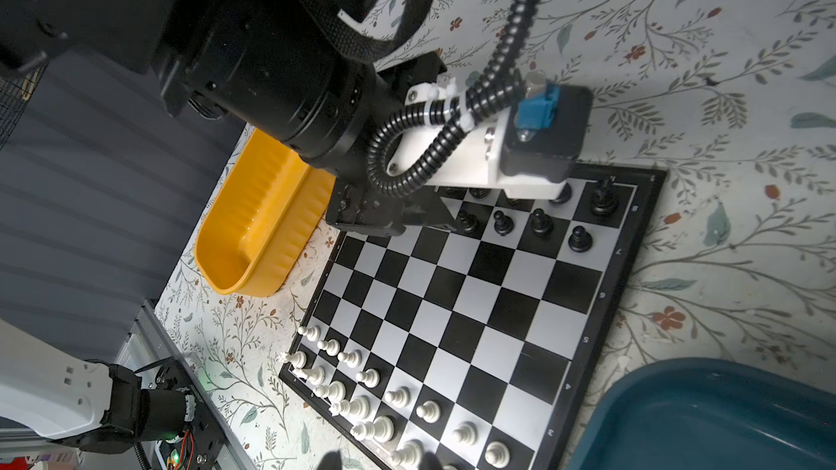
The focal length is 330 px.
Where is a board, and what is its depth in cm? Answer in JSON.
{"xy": [477, 316], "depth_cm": 27.8}
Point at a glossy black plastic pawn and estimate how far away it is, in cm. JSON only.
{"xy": [540, 221], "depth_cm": 25.6}
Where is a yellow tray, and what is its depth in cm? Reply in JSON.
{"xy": [270, 205], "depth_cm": 52.3}
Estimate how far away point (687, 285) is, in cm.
22.2
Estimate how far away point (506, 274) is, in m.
0.275
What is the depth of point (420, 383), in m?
0.289
